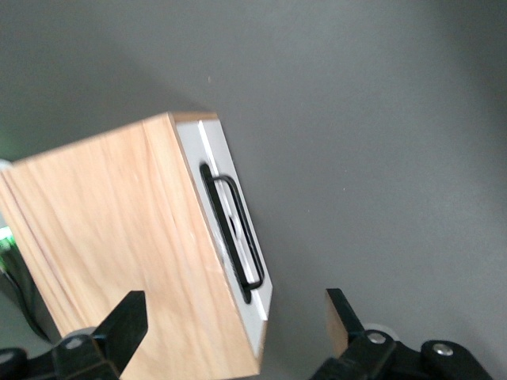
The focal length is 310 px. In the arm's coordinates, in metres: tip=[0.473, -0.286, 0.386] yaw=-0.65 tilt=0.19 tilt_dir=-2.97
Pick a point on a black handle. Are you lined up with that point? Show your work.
Black handle: at (247, 286)
Spot straight below the gripper: (278, 178)
Offset right in the image ~ -0.034 m
Offset up in the image ~ -0.124 m
Image right, in the arm's axes = (cos(yaw), sin(yaw)) = (cos(-0.65), sin(-0.65)) = (0.796, -0.605)
Image up, in the arm's axes = (-sin(yaw), cos(yaw)) = (0.605, 0.796)
Move = offset right * image right + offset up * image up = -0.034 * (0.796, -0.605) + (-0.124) * (0.605, 0.796) = (-0.102, -0.078) m
Target = tip + move = (0.473, -0.286) + (-0.102, -0.078) = (0.371, -0.364) m
Length of the move = sqrt((-0.102)**2 + (-0.078)**2) = 0.128 m
Lined up (within 0.02 m)? 0.128 >= 0.02, so no
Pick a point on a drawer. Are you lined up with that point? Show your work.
Drawer: at (109, 213)
Spot straight below the gripper: (278, 178)
Offset right in the image ~ -0.189 m
Offset up in the image ~ -0.003 m
Image right, in the arm's axes = (cos(yaw), sin(yaw)) = (cos(-0.65), sin(-0.65)) = (0.796, -0.605)
Image up, in the arm's axes = (-sin(yaw), cos(yaw)) = (0.605, 0.796)
Move = offset right * image right + offset up * image up = -0.189 * (0.796, -0.605) + (-0.003) * (0.605, 0.796) = (-0.152, 0.112) m
Target = tip + move = (0.473, -0.286) + (-0.152, 0.112) = (0.321, -0.174) m
Length of the move = sqrt((-0.152)**2 + 0.112**2) = 0.189 m
Lined up (within 0.02 m)? 0.189 >= 0.02, so no
